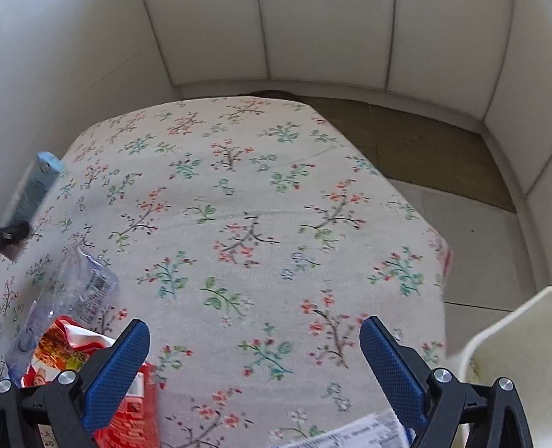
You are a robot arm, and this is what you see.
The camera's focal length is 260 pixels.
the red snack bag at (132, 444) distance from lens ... 10.2 centimeters
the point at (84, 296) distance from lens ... 19.9 centimeters
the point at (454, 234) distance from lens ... 51.5 centimeters
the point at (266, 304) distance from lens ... 19.3 centimeters
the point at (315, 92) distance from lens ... 84.9 centimeters
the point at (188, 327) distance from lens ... 18.4 centimeters
